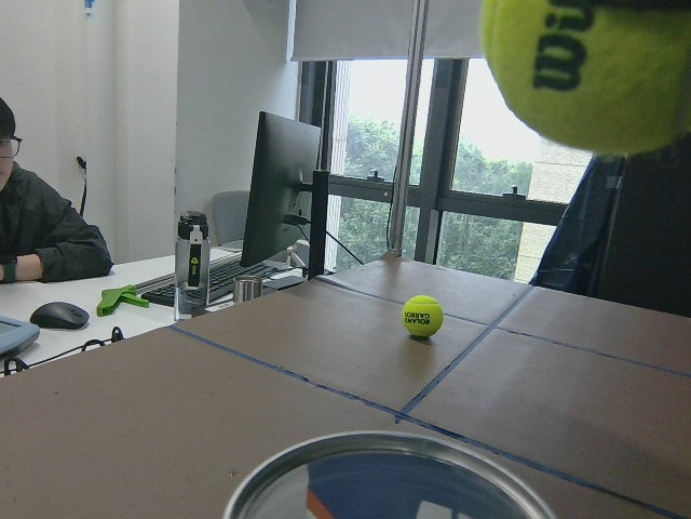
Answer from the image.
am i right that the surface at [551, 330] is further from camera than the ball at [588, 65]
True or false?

True

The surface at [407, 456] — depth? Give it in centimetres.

49.8 centimetres.

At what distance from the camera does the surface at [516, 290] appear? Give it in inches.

That's 47.0 inches.

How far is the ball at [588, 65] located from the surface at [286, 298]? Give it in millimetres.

Somewhere around 865 millimetres.

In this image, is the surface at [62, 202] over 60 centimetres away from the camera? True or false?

True

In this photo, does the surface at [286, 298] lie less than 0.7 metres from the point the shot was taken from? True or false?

False

